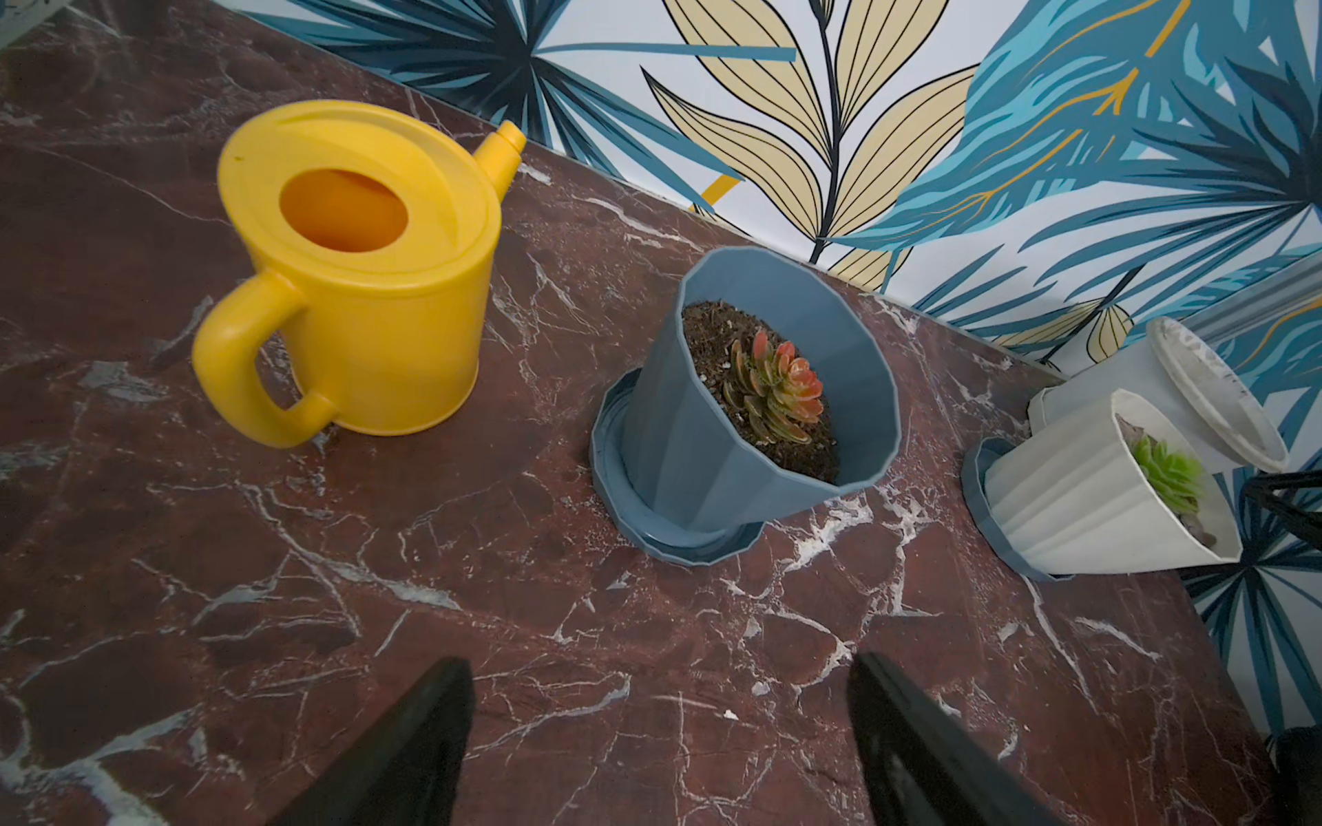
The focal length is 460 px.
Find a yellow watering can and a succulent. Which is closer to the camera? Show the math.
Yellow watering can: at (360, 202), depth ~ 19.1 cm
Succulent: at (773, 385), depth ~ 24.6 cm
Depths: 19.1 < 24.6
Closer: yellow watering can
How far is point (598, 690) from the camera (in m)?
0.245
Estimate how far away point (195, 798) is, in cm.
17.4
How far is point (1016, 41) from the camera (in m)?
0.381
